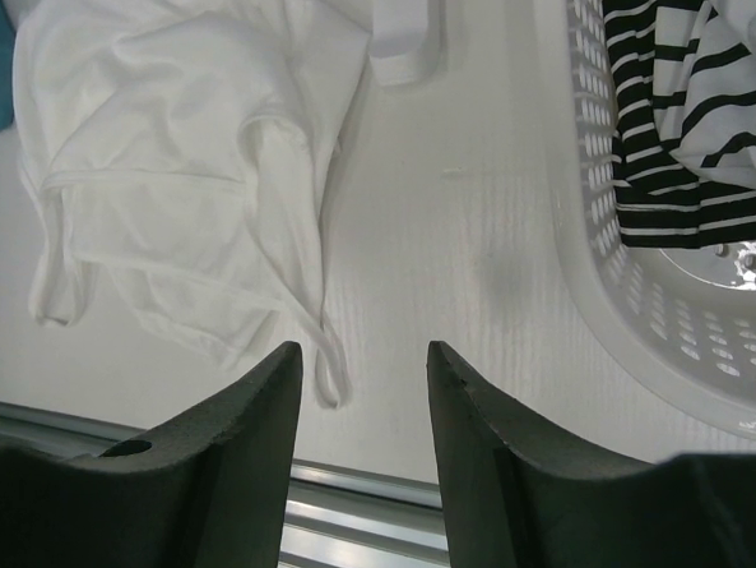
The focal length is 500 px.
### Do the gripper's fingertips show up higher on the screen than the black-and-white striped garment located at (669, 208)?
No.

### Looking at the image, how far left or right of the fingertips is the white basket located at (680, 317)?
Measured left/right from the fingertips, the white basket sits 12.1 cm to the right.

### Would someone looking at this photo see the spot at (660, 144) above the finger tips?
Yes.

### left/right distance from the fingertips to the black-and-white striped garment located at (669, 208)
Seen from the wrist camera, the black-and-white striped garment located at (669, 208) is offset from the fingertips by 12.0 cm to the right.

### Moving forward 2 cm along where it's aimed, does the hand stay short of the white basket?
Yes

